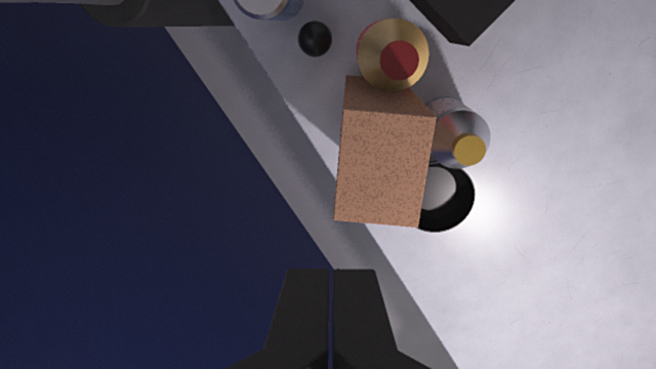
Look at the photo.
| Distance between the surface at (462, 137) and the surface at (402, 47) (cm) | 12.0 |
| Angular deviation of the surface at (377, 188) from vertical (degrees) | 90 |
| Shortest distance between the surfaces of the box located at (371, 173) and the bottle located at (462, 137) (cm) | 2.5 |
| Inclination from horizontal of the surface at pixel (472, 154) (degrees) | 0 |
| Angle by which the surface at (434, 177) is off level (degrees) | 0 |
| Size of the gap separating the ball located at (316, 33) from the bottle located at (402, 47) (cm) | 2.8 |
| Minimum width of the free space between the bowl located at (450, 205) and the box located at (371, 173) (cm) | 2.5 |
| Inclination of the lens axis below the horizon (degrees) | 70 |
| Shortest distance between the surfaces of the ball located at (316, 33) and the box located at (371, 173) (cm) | 3.5 |
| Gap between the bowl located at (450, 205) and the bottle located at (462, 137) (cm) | 1.0 |
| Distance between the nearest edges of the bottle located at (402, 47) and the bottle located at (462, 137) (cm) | 5.2 |
